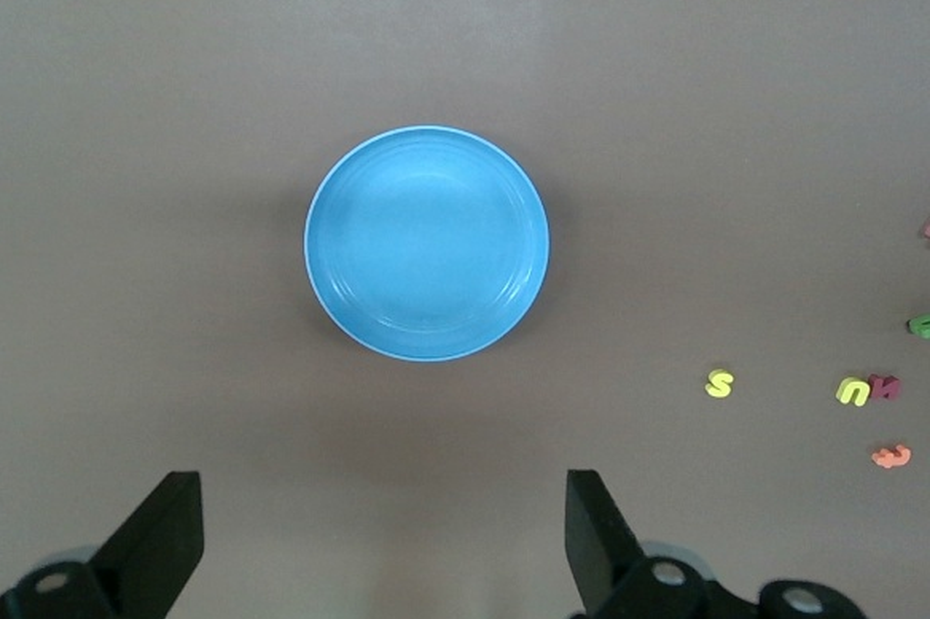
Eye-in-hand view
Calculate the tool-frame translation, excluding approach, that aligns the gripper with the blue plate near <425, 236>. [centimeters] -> right: 1.0 centimeters, up: 4.3 centimeters
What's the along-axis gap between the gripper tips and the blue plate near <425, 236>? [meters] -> about 0.357 meters
